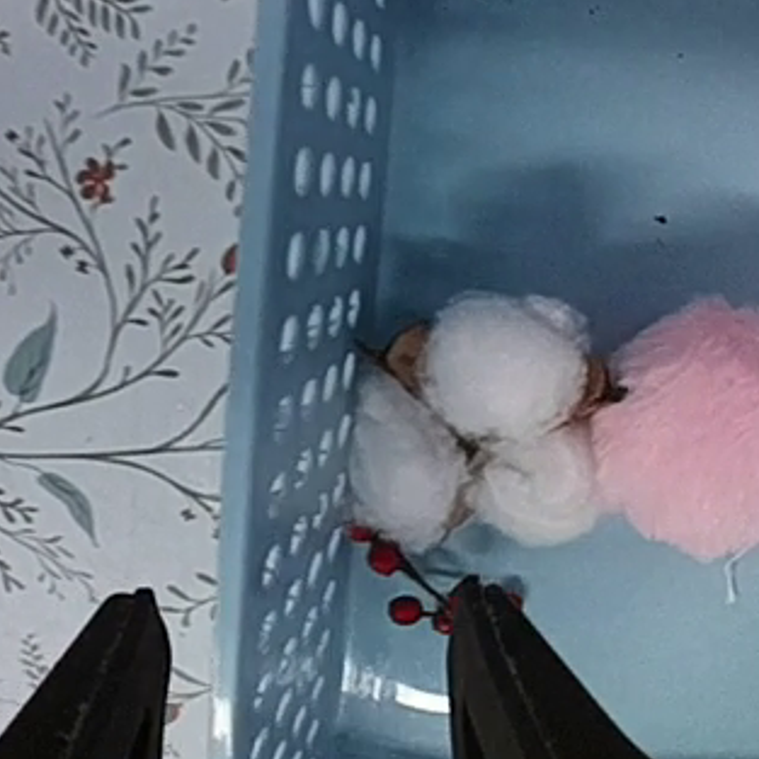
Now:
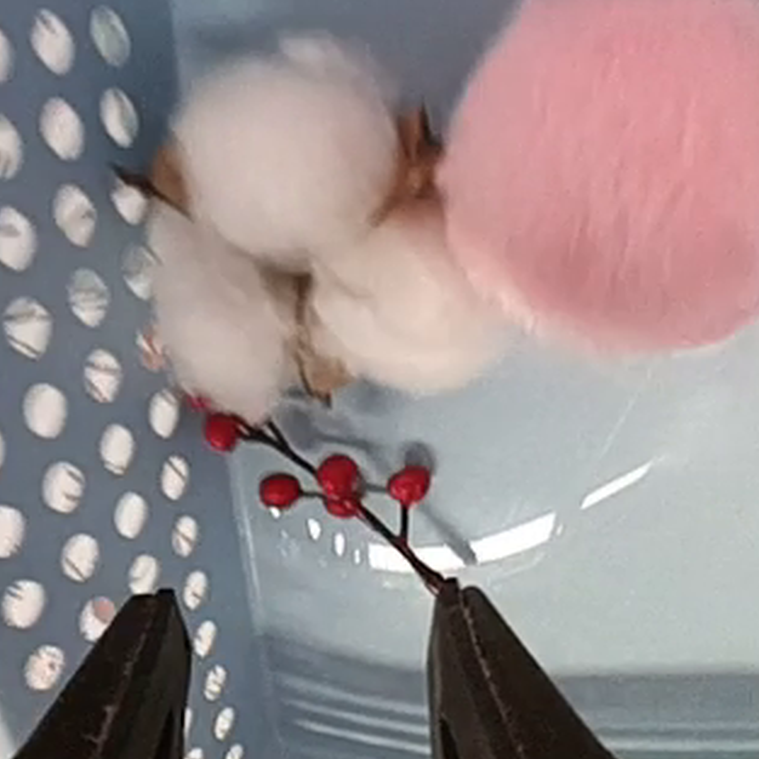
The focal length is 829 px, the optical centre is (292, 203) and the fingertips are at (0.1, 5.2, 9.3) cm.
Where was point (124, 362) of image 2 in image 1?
[328, 498]
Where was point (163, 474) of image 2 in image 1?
[325, 591]
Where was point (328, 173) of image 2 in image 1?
[543, 396]
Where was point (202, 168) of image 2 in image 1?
[447, 366]
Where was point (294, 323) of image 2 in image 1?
[467, 481]
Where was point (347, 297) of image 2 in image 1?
[518, 474]
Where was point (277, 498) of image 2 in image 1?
[403, 616]
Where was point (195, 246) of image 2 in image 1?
[413, 414]
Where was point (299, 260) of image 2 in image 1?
[482, 439]
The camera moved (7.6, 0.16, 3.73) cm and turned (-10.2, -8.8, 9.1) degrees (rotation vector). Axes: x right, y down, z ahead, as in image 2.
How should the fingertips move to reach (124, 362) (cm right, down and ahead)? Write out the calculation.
Same point in image 1: (328, 498)
Lens distortion: small
Without the rotation = (328, 498) rotated by (10.2, 8.8, -9.1) degrees = (487, 326)
Shift in x = 487 − 124 = 363 px
Pixels from centre = 487 − 292 = 195 px
Depth = (focal length × move right − pixels from centre × move ahead) / shift = (829 × 7.6 − 195 × 3.73) / 363 = (6300.4 − 727.35) / 363 = 5573.05 / 363 = 15.4 cm
Right of the camera = (x − centre x) × depth / focal length = (124 − 292) × 15.4 / 829 = -3.1 cm
Down from the camera = (y − centre y) × depth / focal length = (362 − 203) × 15.4 / 829 = 3.0 cm
Offset = (right, down, depth) − fingertips = (-3.1, 3.0, 15.4) − (0.1, 5.2, 9.3) = (-3.2, -2.2, 6.1) cm
Between the fingers? no
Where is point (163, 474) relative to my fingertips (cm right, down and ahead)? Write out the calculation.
Same point in image 1: (325, 591)
Lens distortion: significant, but it mostly cancels in the depth
Without the rotation = (325, 591) rotated by (10.2, 8.8, -9.1) degrees = (496, 411)
Shift in x = 496 − 163 = 333 px
Pixels from centre = 496 − 292 = 204 px
Depth = (focal length × move right − pixels from centre × move ahead) / shift = (829 × 7.6 − 204 × 3.73) / 333 = (6300.4 − 760.92) / 333 = 5539.48 / 333 = 16.6 cm
Right of the camera ≈ -2.7 cm
Down from the camera ≈ 5.7 cm
Offset = (right, down, depth) − fingertips = (-2.7, 5.7, 16.6) − (0.1, 5.2, 9.3) = (-2.8, 0.5, 7.3) cm
Between the fingers? no
